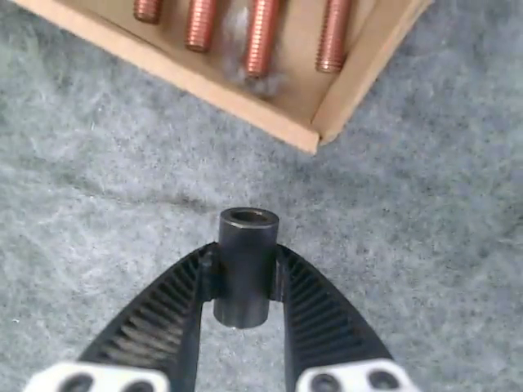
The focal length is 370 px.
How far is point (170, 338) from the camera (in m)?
0.087
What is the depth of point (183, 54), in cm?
14.3
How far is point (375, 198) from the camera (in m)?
0.152
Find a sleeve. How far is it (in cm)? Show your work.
Pixel: (248, 232)
Edge pixels: (246, 207), (246, 327)
Apparent span = 327 - 207 = 120 px
Physical span ≈ 4.0 cm
Depth = focal length × physical span / apparent span = 370 × 4.0 / 120 = 12.3 cm
